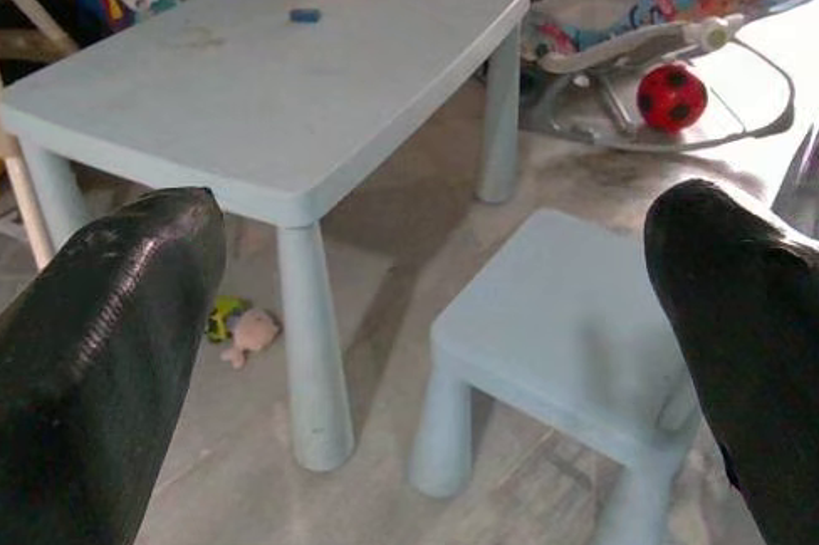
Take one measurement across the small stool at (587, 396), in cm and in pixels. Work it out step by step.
Actual size ≈ 27.3 cm
Edge pixels: (431, 339), (694, 435)
Size in the image = √((694 − 431)² + (435 − 339)²) = 280 px
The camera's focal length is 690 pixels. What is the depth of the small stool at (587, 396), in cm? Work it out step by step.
Distance from the camera = focal length × actual size / size in the image = 690 × 27.3 / 280 = 67.3 cm
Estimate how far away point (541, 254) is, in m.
0.83
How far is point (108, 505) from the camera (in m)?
0.07
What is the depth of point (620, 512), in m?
0.70
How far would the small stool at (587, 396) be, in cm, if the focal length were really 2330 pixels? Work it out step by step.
Distance from the camera = focal length × actual size / size in the image = 2330 × 27.3 / 280 = 227.2 cm
